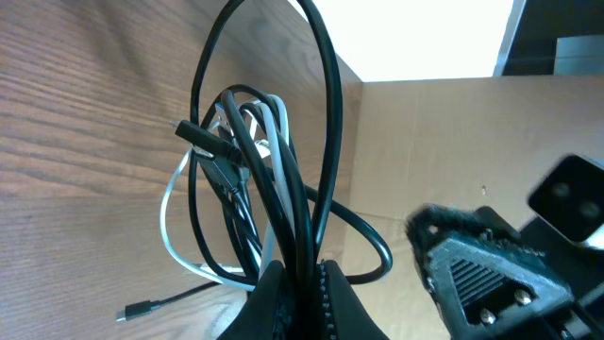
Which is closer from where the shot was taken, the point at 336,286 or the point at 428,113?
the point at 336,286

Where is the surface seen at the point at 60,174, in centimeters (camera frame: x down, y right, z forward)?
(0.3, -21.4, 26.7)

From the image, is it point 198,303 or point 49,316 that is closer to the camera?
point 49,316

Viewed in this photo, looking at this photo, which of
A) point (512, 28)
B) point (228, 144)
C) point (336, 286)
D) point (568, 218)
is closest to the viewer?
point (336, 286)

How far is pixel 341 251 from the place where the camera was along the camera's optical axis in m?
0.957

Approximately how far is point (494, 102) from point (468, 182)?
21.9cm

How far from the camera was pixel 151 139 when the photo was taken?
34.1 cm

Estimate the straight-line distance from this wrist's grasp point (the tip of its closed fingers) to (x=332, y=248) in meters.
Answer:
0.818

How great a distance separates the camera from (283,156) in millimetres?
112

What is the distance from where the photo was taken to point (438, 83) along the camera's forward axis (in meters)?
0.863

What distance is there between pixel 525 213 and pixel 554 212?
70.2 cm

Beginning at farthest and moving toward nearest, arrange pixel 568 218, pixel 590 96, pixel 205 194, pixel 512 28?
pixel 590 96 > pixel 512 28 > pixel 205 194 > pixel 568 218

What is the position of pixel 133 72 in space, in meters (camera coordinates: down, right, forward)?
(-0.102, -0.177, 0.315)

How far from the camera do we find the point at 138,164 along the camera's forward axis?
33.0cm

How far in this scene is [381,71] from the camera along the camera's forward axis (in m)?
0.867

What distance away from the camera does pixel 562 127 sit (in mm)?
726

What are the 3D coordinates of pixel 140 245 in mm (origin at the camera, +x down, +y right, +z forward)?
(84, -184, 341)

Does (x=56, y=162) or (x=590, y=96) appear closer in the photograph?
(x=56, y=162)

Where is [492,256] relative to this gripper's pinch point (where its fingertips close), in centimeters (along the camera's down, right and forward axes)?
(0.9, 9.4, 5.4)

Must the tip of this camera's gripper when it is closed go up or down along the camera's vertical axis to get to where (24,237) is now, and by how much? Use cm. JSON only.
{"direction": "down", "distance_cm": 2.1}

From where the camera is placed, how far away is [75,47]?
0.874ft

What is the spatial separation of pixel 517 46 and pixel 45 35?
0.909m

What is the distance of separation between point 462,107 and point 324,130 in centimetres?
39.3

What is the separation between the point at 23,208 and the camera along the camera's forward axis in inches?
9.68

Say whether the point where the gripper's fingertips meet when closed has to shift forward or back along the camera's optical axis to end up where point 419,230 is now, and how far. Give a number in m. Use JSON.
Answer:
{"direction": "forward", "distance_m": 0.059}

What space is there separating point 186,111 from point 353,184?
0.672m

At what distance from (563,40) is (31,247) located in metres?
1.055
